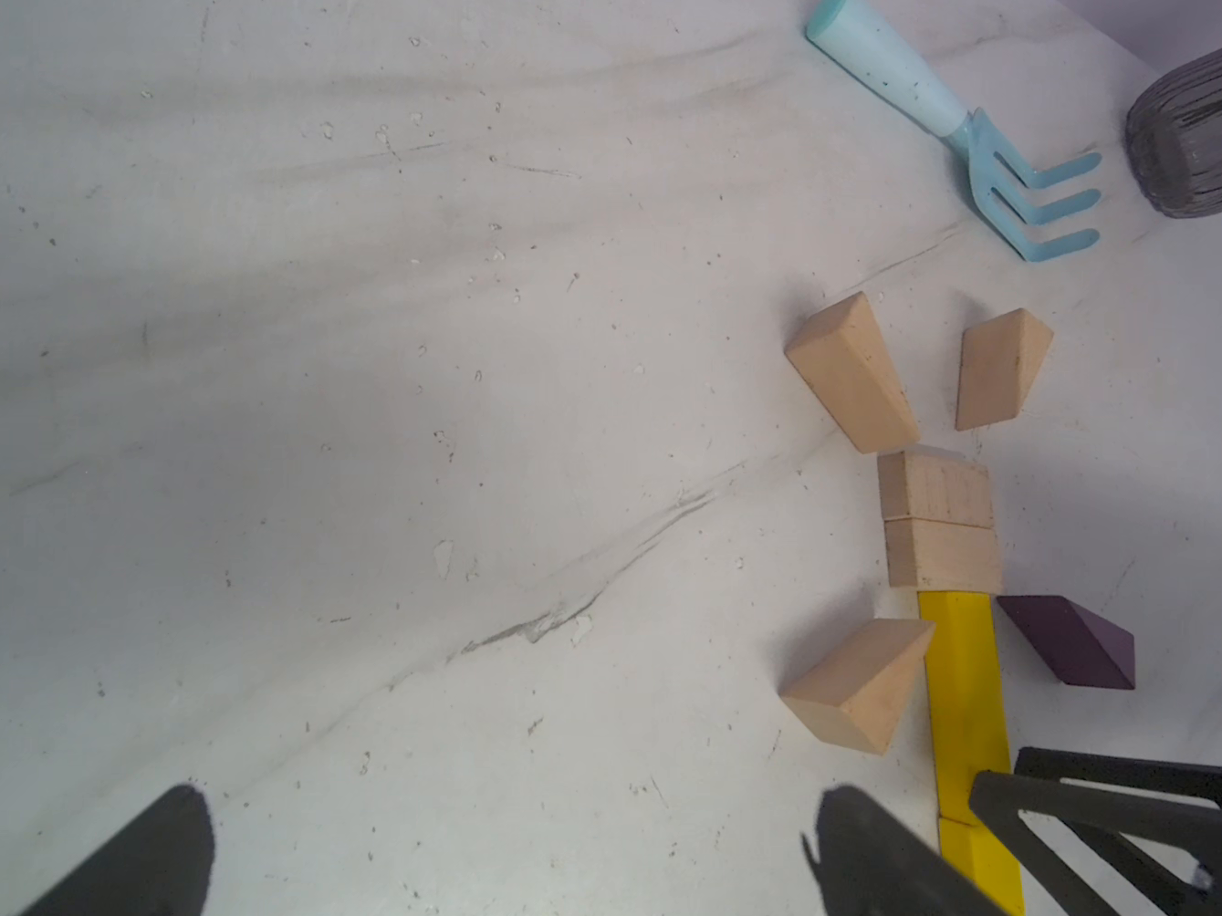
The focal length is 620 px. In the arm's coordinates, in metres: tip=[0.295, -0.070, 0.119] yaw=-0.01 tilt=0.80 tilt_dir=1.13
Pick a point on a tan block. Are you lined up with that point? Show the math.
Tan block: pixel (848, 700)
Spot straight below the gripper: (387, 732)
Error right in the picture ≈ 0.164 m
Error up in the picture ≈ 0.005 m
Picture right, in the arm's axes = (cos(yaw), sin(yaw)) = (cos(-0.01), sin(-0.01)) = (1.000, -0.010)
Picture up, in the arm's axes = (-sin(yaw), cos(yaw)) = (0.010, 1.000)
Move = error right × picture right + error up × picture up = 0.164 × (1.000, -0.010) + 0.005 × (0.010, 1.000) = (0.164, 0.003) m
Goal = tip + move = (0.295, -0.070) + (0.164, 0.003) = (0.459, -0.067) m
Length of the move = √(0.164² + 0.003²) = 0.164 m
Lined up (within 0.02 m)? 0.164 ≥ 0.02, so no
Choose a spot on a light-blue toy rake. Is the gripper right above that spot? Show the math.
Light-blue toy rake: pixel (848, 31)
Spot straight below the gripper: (387, 732)
Error right in the picture ≈ 0.215 m
Error up in the picture ≈ 0.306 m
Picture right, in the arm's axes = (cos(yaw), sin(yaw)) = (cos(-0.01), sin(-0.01)) = (1.000, -0.010)
Picture up, in the arm's axes = (-sin(yaw), cos(yaw)) = (0.010, 1.000)
Move = error right × picture right + error up × picture up = 0.215 × (1.000, -0.010) + 0.306 × (0.010, 1.000) = (0.218, 0.304) m
Goal = tip + move = (0.295, -0.070) + (0.218, 0.304) = (0.513, 0.234) m
Length of the move = √(0.218² + 0.304²) = 0.374 m
Lined up (within 0.02 m)? 0.374 ≥ 0.02, so no
